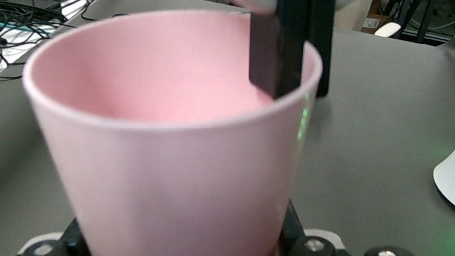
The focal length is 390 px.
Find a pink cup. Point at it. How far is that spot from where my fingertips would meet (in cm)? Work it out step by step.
Where the fingertips would meet: at (189, 224), depth ≈ 16.4 cm
Pink cup: at (174, 154), depth ≈ 8.1 cm
Ahead = object depth - fingertip depth = 8.1 - 16.4 = -8.3 cm
Right of the fingertips ≈ 0.2 cm
Down from the fingertips ≈ -4.6 cm
Straight-line distance = sqrt(ahead^2 + right^2 + down^2) = sqrt((-8.3)^2 + 0.2^2 + (-4.6)^2) = 9.5 cm
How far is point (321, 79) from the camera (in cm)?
12.6
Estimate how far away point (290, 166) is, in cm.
10.2
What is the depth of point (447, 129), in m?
0.88
